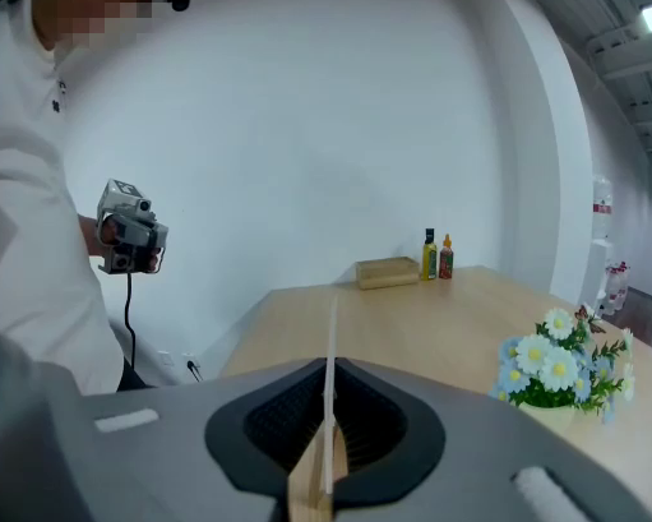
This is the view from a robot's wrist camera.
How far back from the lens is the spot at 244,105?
~25.2 in
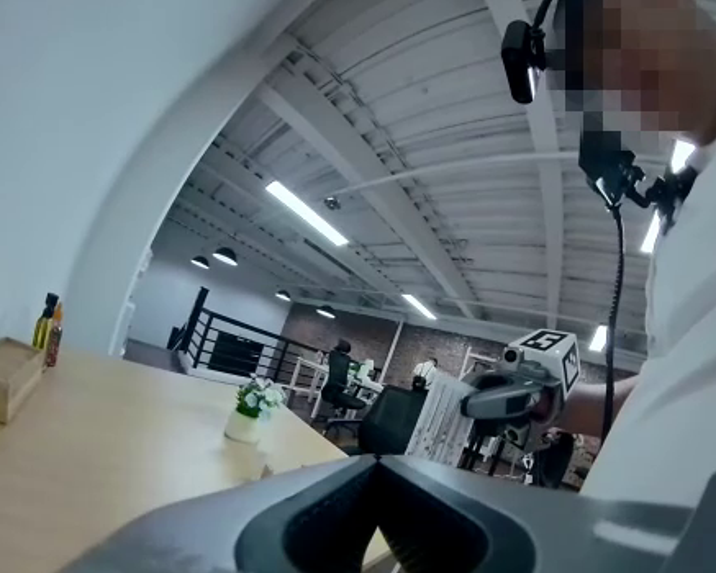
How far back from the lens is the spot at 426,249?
~128.3 in
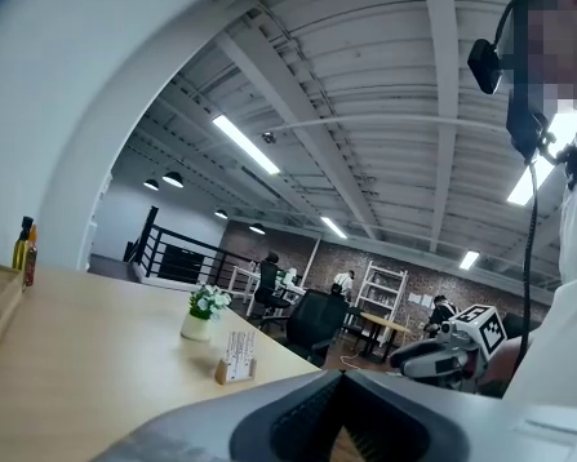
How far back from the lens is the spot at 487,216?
~85.3 in
